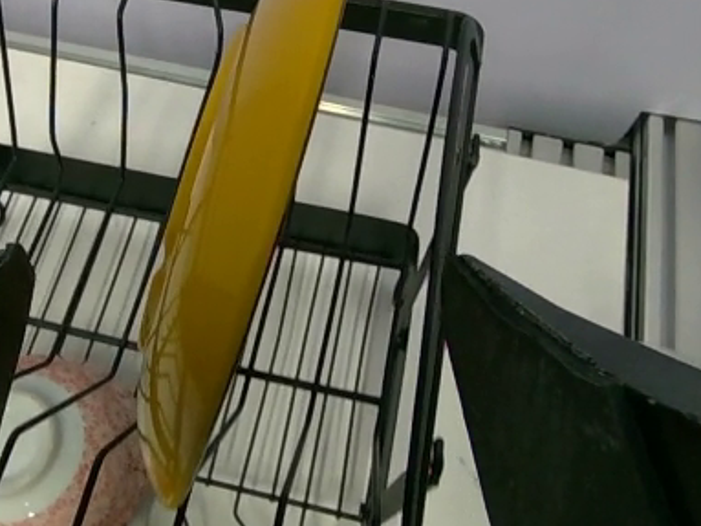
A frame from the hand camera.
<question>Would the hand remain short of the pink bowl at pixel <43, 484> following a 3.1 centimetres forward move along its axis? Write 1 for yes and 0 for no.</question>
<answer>0</answer>
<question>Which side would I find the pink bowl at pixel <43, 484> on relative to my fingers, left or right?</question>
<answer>Left</answer>
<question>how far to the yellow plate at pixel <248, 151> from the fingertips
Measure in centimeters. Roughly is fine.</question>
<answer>4 centimetres</answer>
